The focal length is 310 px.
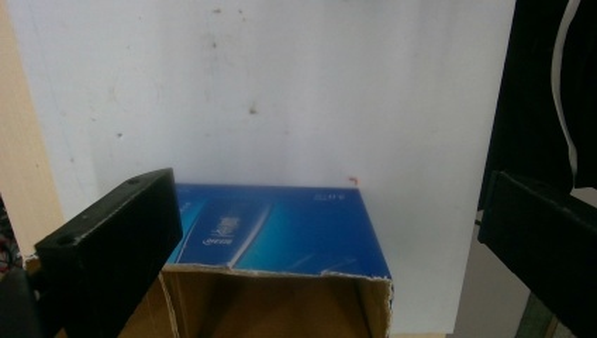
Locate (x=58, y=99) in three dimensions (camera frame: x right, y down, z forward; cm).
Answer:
(-26.1, -7.6, 32.9)

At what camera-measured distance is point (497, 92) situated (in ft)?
1.03

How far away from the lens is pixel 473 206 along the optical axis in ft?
1.16

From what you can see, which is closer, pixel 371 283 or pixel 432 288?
pixel 371 283

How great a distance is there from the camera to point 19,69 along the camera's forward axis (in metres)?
0.32

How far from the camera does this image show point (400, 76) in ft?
1.02

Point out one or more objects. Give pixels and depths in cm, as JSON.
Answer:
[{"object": "box", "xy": [282, 233], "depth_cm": 24.7}]

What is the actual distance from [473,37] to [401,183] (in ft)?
0.54

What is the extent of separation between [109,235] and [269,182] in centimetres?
28.5

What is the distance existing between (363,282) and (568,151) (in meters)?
0.35

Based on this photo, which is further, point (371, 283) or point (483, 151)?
point (483, 151)

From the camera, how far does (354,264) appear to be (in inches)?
8.19

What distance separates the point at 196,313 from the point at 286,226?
10.6 centimetres

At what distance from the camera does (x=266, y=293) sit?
0.32m

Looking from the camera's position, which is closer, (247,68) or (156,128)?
(247,68)

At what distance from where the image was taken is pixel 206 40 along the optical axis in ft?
1.01

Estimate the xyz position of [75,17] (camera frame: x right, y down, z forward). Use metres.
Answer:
(-0.224, -0.152, 0.304)

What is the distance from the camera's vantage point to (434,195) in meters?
0.35
